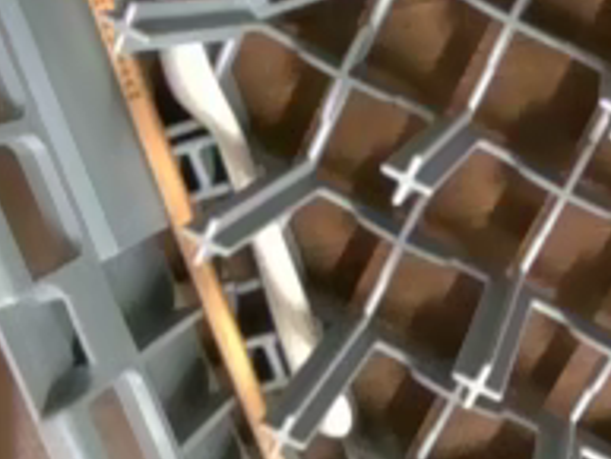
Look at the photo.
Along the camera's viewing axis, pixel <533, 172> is 30 cm out.
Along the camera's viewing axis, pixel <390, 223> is 33 cm out.
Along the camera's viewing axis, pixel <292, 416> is 27 cm out.
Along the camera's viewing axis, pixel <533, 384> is 34 cm out.
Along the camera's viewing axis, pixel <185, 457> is 32 cm out.
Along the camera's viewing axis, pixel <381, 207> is 34 cm out.
